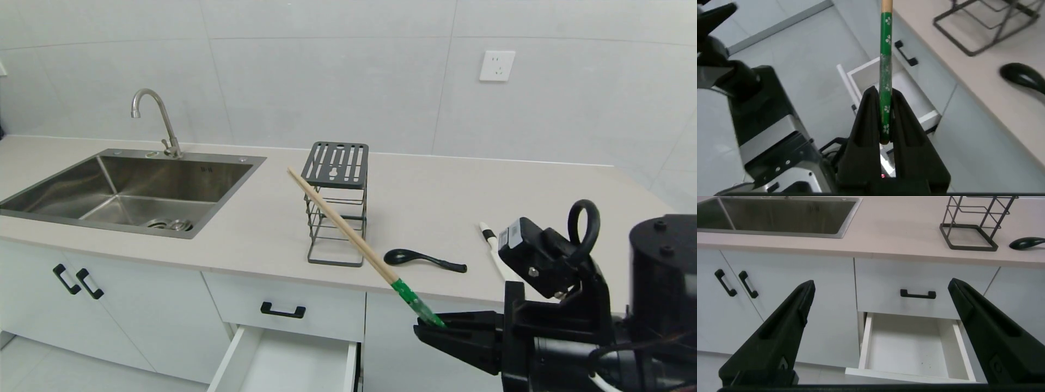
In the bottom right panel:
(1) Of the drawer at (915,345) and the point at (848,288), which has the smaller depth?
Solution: The point at (848,288).
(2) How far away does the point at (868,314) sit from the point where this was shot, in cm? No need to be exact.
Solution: 63 cm.
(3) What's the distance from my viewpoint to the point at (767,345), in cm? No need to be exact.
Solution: 7 cm.
